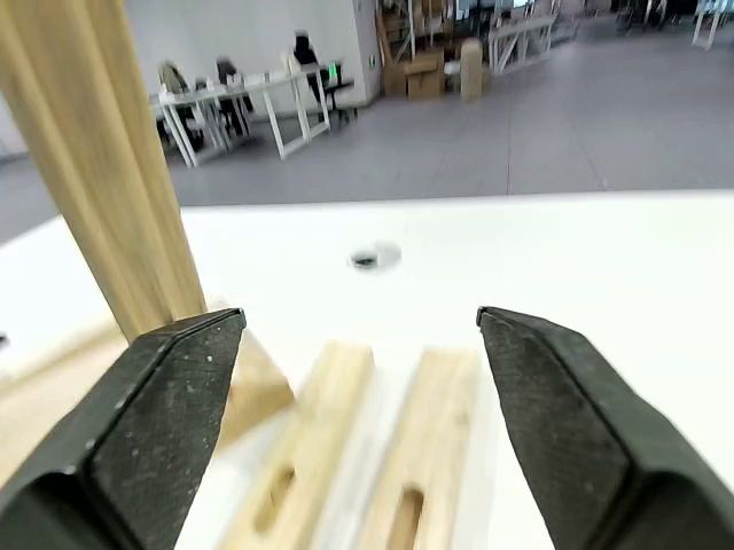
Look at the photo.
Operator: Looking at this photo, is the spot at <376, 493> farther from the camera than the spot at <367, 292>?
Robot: no
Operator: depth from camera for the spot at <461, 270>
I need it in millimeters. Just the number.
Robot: 322
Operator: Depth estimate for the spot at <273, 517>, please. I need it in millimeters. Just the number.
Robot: 166
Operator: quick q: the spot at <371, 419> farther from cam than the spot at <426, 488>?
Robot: yes
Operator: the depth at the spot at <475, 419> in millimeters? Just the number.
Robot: 203
